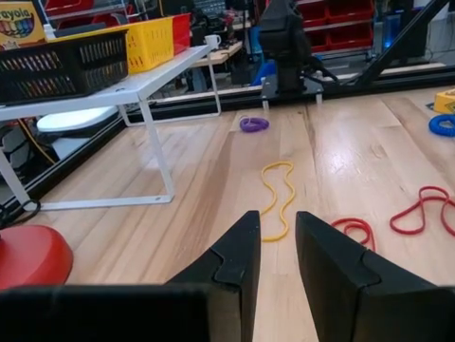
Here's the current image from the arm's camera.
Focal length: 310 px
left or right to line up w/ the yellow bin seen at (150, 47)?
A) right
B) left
B
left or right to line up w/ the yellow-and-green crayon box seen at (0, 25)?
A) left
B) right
A
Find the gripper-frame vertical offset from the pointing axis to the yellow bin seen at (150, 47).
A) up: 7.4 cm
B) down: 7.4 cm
A
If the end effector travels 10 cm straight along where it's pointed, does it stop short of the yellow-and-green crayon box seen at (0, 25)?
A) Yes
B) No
A
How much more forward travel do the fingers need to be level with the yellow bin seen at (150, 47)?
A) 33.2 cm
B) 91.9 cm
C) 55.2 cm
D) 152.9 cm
A
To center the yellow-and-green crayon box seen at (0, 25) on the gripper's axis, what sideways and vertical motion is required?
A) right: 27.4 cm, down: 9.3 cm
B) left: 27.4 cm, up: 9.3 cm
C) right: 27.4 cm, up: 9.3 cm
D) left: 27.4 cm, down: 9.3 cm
B
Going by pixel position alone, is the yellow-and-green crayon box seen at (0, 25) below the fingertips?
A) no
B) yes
A
